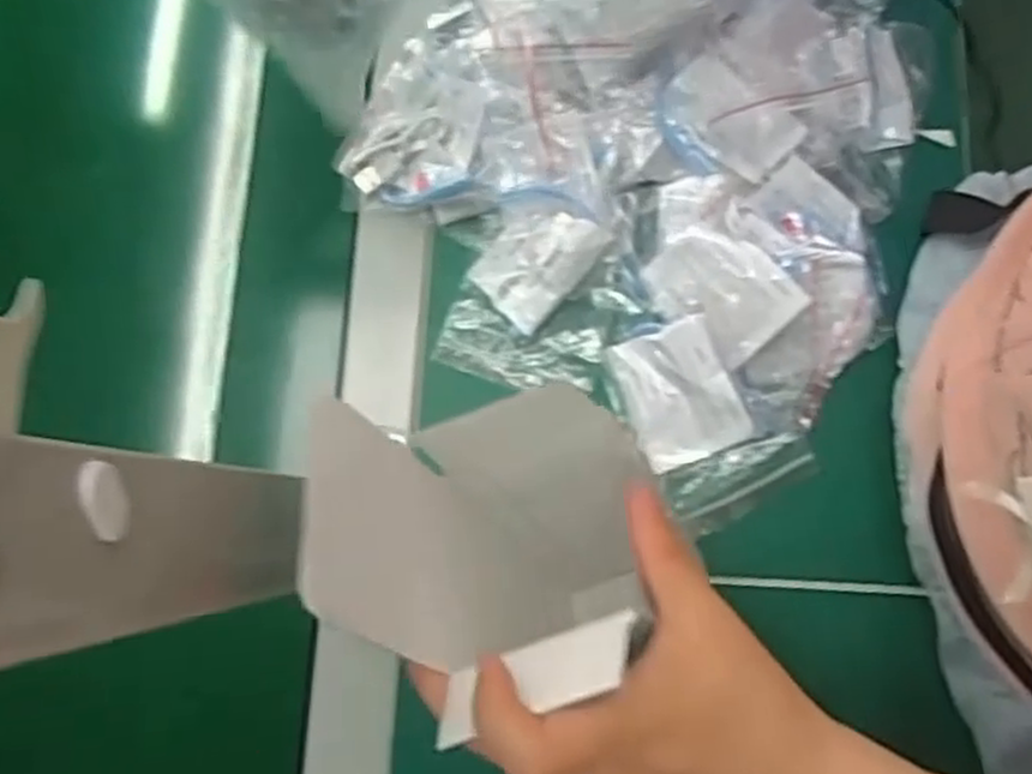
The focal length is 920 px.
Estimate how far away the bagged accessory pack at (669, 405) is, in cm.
47.5
